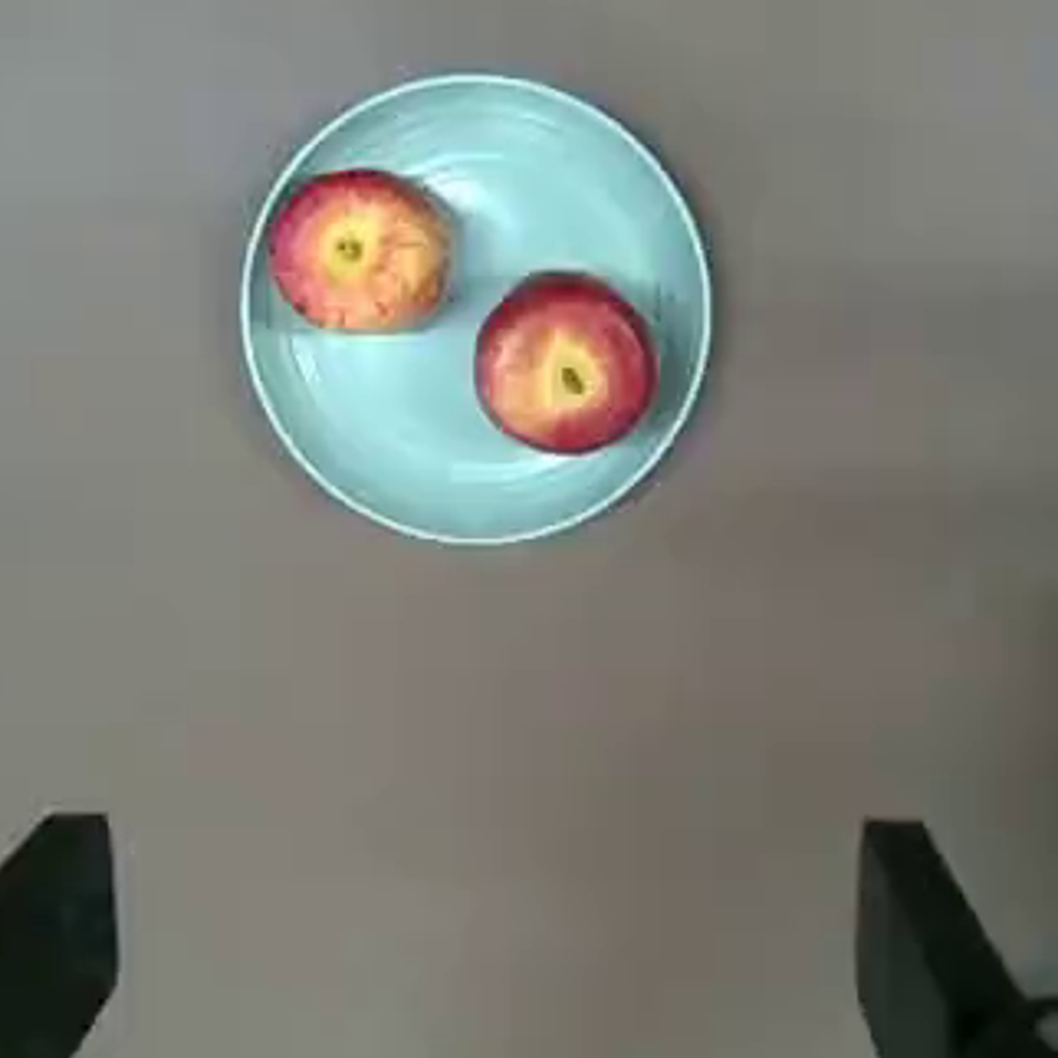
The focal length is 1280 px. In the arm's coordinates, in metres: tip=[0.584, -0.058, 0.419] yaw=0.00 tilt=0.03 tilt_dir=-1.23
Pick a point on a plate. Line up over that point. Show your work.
Plate: pixel (474, 458)
Going straight down, the gripper lands at: (547, 421)
Offset right in the image ≈ -0.033 m
Offset up in the image ≈ -0.027 m
Image right, in the arm's axes = (cos(yaw), sin(yaw)) = (cos(0.00), sin(0.00)) = (1.000, 0.000)
Image up, in the arm's axes = (-sin(yaw), cos(yaw)) = (0.000, 1.000)
Move = offset right * image right + offset up * image up = -0.033 * (1.000, 0.000) + (-0.027) * (0.000, 1.000) = (-0.033, -0.027) m
New position = tip + move = (0.584, -0.058) + (-0.033, -0.027) = (0.551, -0.085) m
Length of the move = sqrt((-0.033)^2 + (-0.027)^2) = 0.043 m
Lined up to begin with (within 0.02 m)? 0.043 >= 0.02, so no
